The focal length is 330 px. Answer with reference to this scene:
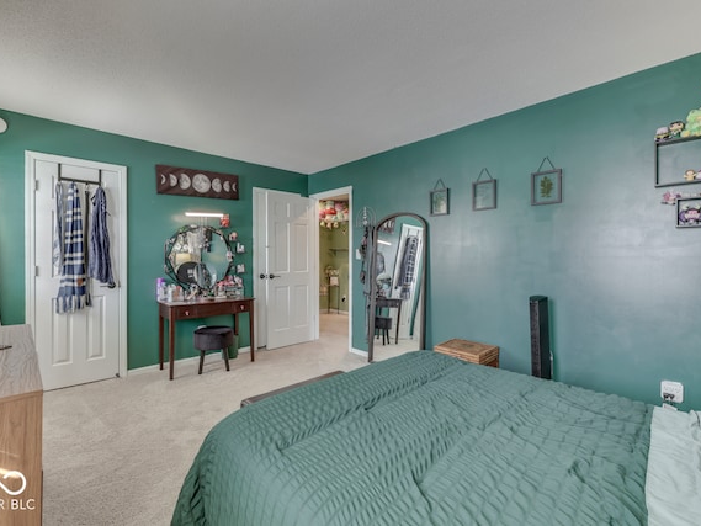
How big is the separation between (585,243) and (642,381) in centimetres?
99

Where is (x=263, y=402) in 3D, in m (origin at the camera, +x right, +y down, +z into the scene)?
(-0.37, 0.59, 1.39)

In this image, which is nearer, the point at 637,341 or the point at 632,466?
the point at 632,466

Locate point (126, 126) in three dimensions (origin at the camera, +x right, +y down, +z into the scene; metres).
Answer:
(-2.15, -1.31, 3.11)

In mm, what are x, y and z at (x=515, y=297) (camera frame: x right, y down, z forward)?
(1403, 295, 2892)

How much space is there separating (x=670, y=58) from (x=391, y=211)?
2.40 metres

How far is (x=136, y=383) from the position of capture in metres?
3.18

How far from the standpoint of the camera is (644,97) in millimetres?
2289

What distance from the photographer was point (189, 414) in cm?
260

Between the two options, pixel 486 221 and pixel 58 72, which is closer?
pixel 58 72

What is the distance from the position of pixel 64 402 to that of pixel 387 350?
120 inches

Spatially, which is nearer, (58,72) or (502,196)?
(58,72)

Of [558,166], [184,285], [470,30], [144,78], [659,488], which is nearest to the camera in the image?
[659,488]

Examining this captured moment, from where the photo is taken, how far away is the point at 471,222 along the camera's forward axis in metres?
3.19

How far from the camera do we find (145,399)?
2.84 m

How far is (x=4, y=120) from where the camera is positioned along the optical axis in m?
2.74

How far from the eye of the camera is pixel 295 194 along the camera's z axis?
4.81 m

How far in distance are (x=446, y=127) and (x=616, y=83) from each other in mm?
1263

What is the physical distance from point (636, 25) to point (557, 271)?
158 centimetres

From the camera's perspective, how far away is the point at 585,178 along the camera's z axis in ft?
8.30

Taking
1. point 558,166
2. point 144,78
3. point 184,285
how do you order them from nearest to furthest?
point 144,78 → point 558,166 → point 184,285

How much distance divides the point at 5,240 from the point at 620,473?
425 cm

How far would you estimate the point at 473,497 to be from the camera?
90 centimetres
